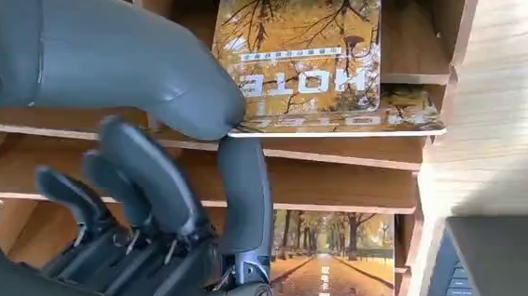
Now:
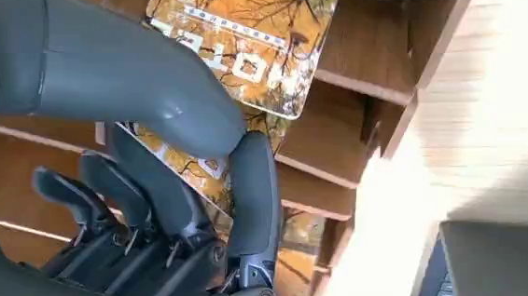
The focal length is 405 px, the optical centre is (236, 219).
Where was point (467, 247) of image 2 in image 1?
[477, 239]
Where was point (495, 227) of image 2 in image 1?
[501, 219]
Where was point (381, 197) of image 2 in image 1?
hidden
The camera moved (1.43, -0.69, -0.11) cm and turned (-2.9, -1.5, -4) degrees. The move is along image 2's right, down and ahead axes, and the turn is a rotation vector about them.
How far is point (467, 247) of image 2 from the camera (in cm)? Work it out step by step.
In image 1: (477, 239)
Lens distortion: small
With the camera's turn undone = (477, 239) rotated by (2.9, 1.5, 4) degrees = (490, 236)
Shift in x = 490 - 467 = 23 px
Pixels from centre = 490 - 236 = 254 px
Depth = (focal length * move right - pixels from centre * move ahead) / shift = (405 * 1.43 - 254 * (-0.11)) / 23 = (579.15 - (-27.94)) / 23 = 607.09 / 23 = 26.4 cm
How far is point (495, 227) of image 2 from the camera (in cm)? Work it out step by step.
In image 1: (501, 219)
Lens distortion: small
With the camera's turn undone = (501, 219) rotated by (2.9, 1.5, 4) degrees = (516, 218)
Shift in x = 516 - 495 = 21 px
Pixels from centre = 516 - 236 = 280 px
Depth = (focal length * move right - pixels from centre * move ahead) / shift = (405 * 1.43 - 280 * (-0.11)) / 21 = (579.15 - (-30.8)) / 21 = 609.95 / 21 = 29.0 cm
